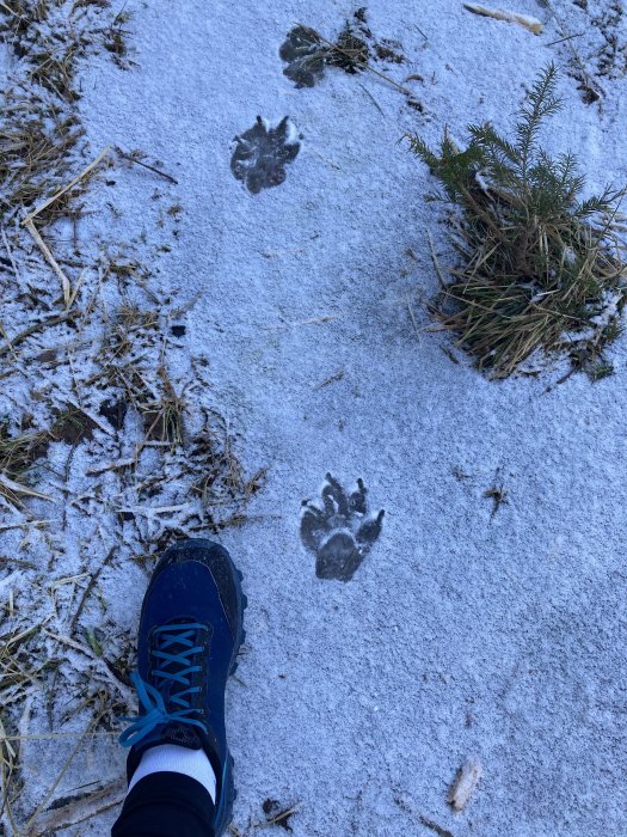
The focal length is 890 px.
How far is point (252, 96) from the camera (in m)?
0.95
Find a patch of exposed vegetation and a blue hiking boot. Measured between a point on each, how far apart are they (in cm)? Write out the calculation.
Patch of exposed vegetation: pixel (527, 246), depth ≈ 87.2 cm
Blue hiking boot: pixel (189, 659), depth ≈ 84.5 cm
Difference across the image ≈ 51.2 cm
Depth difference = 87.2 − 84.5 = 2.7 cm
Straight-line distance = √(difference across the image² + depth difference²) = √(51.2² + 2.7²) = 51.3 cm
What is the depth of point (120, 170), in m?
0.93
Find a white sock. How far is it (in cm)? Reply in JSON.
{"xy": [177, 765], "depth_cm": 80.0}
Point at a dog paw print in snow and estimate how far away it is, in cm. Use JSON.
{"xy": [339, 530], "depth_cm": 86.9}
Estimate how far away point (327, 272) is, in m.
0.92
